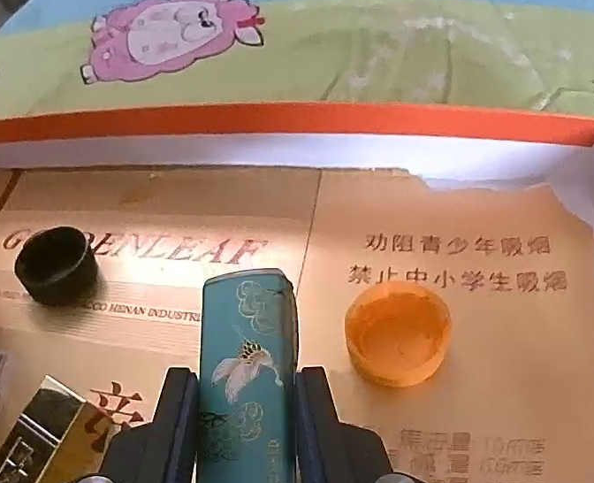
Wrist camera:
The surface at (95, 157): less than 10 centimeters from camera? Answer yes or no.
No
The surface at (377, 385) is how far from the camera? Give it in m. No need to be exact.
0.15
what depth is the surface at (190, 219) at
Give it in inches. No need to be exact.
8
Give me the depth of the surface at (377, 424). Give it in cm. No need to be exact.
15
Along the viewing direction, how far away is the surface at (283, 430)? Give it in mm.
111
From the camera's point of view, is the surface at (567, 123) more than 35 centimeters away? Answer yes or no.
No
